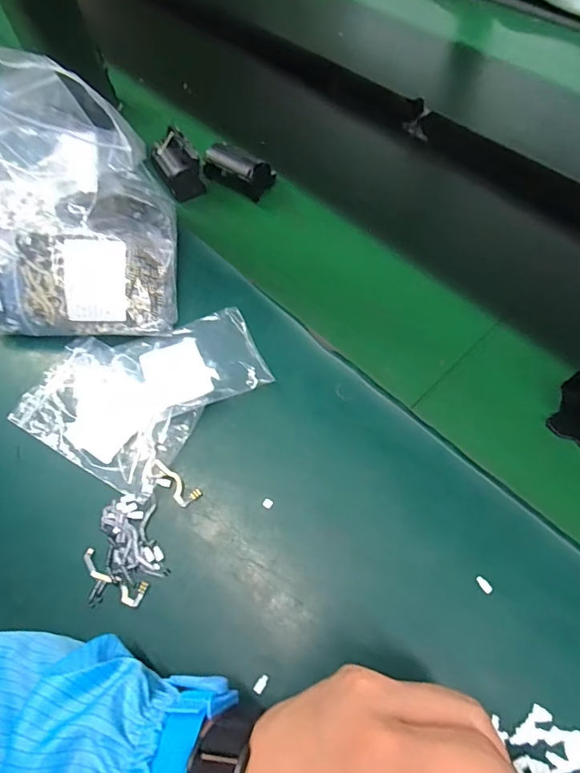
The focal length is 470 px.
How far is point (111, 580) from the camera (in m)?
0.33
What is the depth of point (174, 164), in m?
0.49
